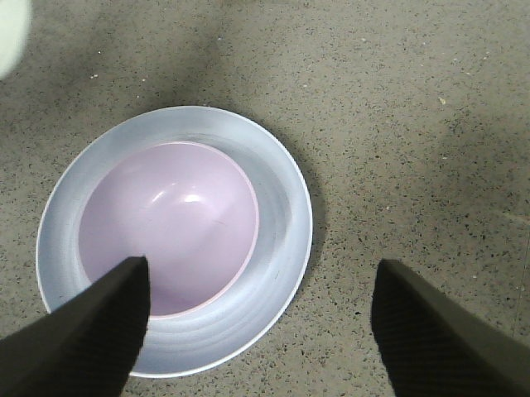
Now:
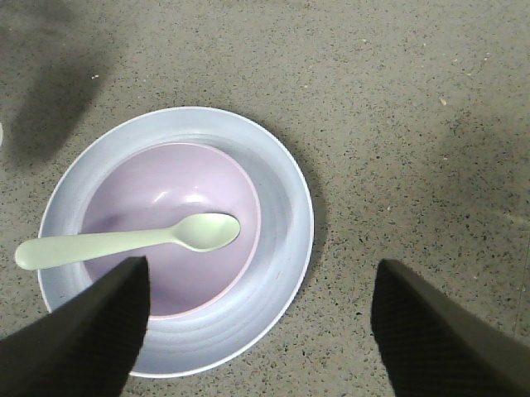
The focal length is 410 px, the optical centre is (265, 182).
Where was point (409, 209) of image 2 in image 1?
[408, 209]
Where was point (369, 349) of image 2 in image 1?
[368, 349]
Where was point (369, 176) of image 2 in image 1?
[368, 175]
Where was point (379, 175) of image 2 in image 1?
[378, 175]
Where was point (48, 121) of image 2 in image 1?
[47, 121]
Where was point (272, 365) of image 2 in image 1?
[271, 365]
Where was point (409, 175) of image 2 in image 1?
[408, 175]
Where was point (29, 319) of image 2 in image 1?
[28, 319]
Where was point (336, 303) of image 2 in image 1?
[335, 303]
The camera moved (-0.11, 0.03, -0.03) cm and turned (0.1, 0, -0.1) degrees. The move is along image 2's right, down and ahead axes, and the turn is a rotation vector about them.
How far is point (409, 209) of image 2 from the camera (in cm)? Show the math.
Match in image 1: (408, 209)
Lens distortion: small
With the camera's turn undone = (408, 209) rotated by (-0.1, 0, 0.1) degrees = (408, 210)
Shift in x = 408 − 409 = -1 px, too small to triangulate
Depth ≈ 35.1 cm
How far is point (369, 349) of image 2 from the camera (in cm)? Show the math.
Match in image 1: (368, 349)
Lens distortion: small
With the camera's turn undone = (368, 349) rotated by (-0.1, 0, 0.1) degrees = (368, 350)
Shift in x = 368 − 369 = -1 px, too small to triangulate
Depth ≈ 30.9 cm
